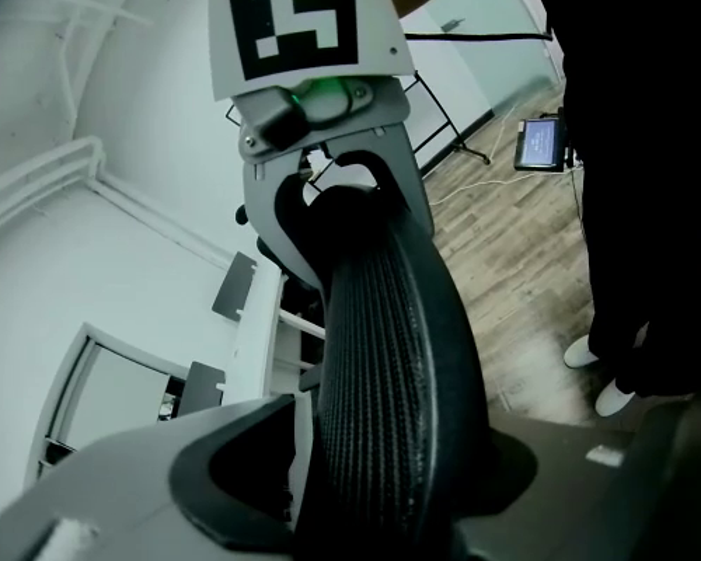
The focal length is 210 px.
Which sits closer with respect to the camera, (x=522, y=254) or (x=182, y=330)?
(x=522, y=254)

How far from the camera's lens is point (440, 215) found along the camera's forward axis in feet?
5.384

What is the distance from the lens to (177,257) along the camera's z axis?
5.499ft

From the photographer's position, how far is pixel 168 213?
177.1 centimetres

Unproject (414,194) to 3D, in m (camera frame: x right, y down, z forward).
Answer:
(0.042, -0.058, 0.132)

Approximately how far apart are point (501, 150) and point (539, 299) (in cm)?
140.5

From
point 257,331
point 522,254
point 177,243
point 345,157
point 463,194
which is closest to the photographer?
point 345,157

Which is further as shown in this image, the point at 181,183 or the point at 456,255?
the point at 181,183

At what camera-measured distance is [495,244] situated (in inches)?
45.61

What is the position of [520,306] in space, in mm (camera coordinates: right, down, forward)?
(875, 125, 896)

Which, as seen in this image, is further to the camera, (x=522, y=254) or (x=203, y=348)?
(x=203, y=348)

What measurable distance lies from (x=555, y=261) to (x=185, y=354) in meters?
2.376

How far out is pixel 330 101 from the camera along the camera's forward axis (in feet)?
0.341

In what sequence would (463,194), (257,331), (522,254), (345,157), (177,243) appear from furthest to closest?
(177,243) > (463,194) > (257,331) > (522,254) > (345,157)

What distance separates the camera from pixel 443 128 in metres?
1.562

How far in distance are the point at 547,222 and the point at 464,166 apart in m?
1.045

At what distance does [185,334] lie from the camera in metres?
1.337

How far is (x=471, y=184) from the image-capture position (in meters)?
1.532

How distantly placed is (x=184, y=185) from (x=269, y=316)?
1705 mm

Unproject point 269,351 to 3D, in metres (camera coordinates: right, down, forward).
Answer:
(-0.438, 0.378, 1.067)

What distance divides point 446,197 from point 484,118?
1.092m

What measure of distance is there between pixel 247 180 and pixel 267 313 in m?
1.266

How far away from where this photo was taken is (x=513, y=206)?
1.159m
